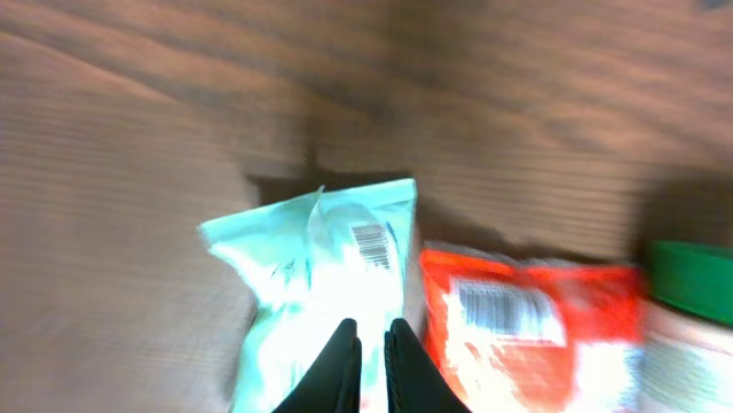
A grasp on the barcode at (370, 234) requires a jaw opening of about 1 centimetre.
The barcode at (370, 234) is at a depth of 14 centimetres.
